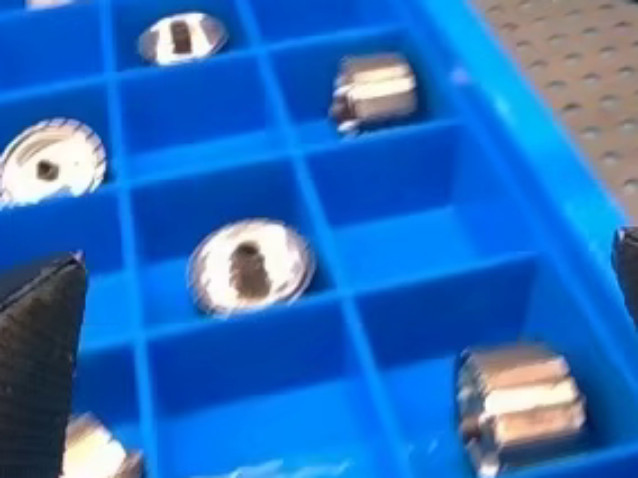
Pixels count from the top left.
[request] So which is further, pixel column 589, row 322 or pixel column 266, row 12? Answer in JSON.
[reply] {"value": "pixel column 266, row 12"}
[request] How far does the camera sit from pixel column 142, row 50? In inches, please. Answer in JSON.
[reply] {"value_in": 12.6}
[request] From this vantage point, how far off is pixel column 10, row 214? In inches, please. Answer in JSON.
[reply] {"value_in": 9.9}
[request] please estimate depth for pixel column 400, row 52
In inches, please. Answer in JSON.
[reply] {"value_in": 12.1}
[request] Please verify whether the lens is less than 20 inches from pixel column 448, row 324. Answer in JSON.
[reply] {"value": true}
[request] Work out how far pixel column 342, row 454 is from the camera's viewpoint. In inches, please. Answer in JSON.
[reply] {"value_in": 9.2}
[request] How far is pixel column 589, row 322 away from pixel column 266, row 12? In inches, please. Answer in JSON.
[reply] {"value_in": 7.3}
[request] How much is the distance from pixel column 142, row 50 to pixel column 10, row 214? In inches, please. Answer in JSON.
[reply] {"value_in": 3.8}
